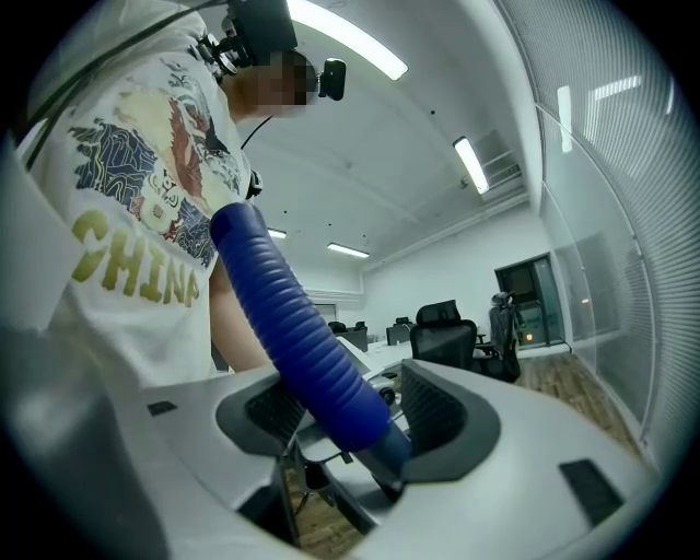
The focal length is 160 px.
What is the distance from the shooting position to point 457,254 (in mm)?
3514

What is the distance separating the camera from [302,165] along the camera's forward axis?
2.334m

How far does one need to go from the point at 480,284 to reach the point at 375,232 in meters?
2.753

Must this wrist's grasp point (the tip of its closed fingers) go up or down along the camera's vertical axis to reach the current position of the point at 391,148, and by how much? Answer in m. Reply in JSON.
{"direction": "up", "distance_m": 2.140}

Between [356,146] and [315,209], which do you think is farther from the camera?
[315,209]

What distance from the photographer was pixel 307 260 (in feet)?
15.800

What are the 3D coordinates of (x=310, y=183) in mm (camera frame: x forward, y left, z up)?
(2666, 786, 1745)

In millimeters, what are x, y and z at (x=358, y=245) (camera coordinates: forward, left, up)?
(4569, -126, 970)

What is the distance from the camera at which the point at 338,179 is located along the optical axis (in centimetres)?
266.0

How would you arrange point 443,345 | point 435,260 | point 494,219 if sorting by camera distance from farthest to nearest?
point 435,260
point 494,219
point 443,345

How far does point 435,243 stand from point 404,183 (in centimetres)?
190.0

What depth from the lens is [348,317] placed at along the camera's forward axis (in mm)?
5421

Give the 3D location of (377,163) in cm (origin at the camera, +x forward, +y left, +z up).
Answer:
(241.8, -40.6, 196.0)

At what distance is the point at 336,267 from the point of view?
5.355 meters

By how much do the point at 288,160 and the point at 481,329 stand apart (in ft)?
15.924

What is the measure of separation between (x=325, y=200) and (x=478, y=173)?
2.653m

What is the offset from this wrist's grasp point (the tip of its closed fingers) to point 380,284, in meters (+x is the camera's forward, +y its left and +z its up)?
(5.202, -0.865, -0.110)

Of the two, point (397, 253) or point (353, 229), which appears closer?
point (353, 229)

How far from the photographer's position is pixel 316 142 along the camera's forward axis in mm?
2015

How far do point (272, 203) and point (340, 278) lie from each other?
308.2 cm

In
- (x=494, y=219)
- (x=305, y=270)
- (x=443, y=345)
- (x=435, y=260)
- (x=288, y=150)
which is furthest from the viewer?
(x=305, y=270)

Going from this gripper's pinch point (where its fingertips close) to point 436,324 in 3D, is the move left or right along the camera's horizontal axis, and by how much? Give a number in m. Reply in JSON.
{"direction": "right", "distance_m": 0.632}

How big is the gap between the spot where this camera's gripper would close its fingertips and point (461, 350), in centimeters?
118.1

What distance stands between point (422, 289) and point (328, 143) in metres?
3.803

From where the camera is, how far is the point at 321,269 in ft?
16.478

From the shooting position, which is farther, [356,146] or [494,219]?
[494,219]

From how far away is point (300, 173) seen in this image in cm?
245.5
